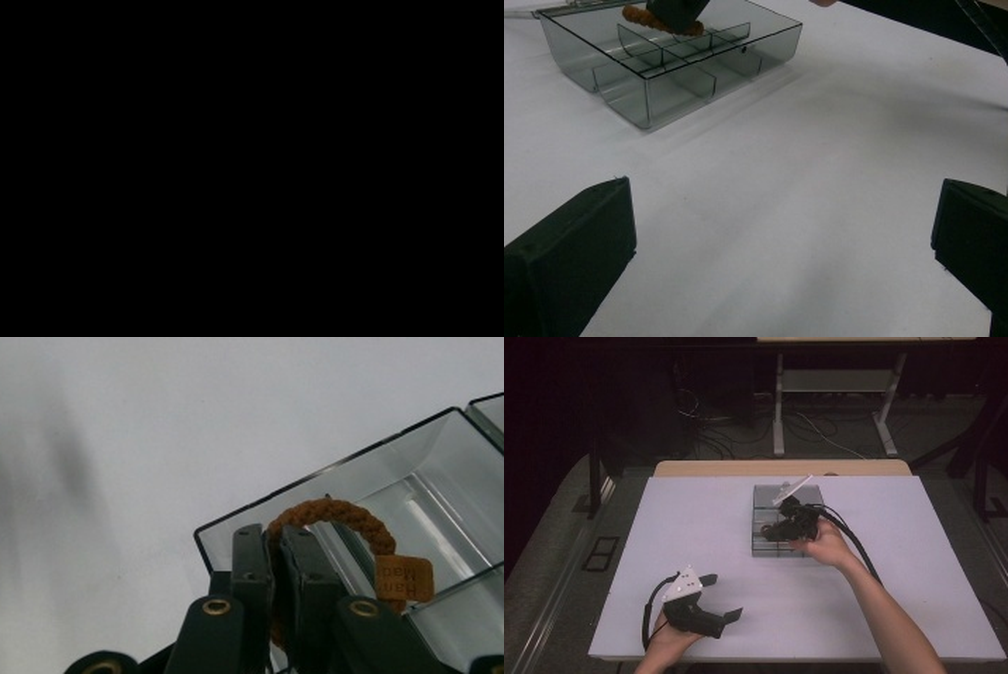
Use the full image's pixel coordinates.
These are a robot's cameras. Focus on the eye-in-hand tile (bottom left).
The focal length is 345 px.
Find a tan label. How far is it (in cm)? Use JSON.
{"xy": [405, 578], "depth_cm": 8.5}
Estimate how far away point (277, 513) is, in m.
0.15
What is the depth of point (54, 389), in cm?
26.8
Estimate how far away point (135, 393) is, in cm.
24.9
